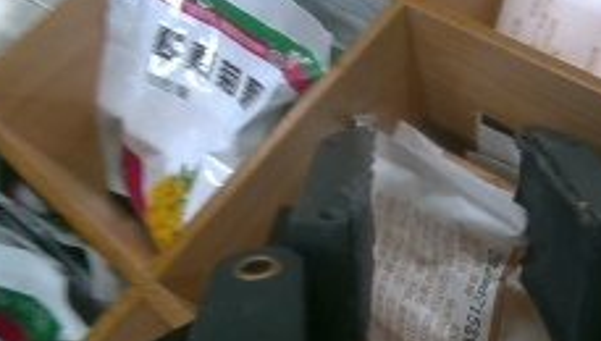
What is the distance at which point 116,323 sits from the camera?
0.097 metres

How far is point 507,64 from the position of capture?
0.335 feet

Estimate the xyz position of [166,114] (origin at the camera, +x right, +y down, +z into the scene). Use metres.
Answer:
(-0.031, -0.014, 0.143)

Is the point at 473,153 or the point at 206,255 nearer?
the point at 206,255

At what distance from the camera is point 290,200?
10.8 centimetres

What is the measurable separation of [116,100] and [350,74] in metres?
0.072

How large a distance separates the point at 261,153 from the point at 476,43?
0.045 metres

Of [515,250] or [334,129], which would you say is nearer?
[515,250]

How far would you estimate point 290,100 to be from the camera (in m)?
0.111

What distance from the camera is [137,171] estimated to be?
150 millimetres

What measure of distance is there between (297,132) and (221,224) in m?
0.021

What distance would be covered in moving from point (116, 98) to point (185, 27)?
0.029 meters

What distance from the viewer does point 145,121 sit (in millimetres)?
147

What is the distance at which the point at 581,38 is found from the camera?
120mm

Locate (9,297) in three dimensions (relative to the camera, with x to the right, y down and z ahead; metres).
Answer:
(-0.052, 0.023, 0.115)

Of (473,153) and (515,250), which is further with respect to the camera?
(473,153)

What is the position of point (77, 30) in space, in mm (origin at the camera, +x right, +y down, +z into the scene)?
(-52, -34, 144)

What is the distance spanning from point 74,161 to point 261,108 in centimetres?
7.2

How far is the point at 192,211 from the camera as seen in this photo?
0.399 ft

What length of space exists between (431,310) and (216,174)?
5.0 centimetres

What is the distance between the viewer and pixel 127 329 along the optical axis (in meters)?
0.098
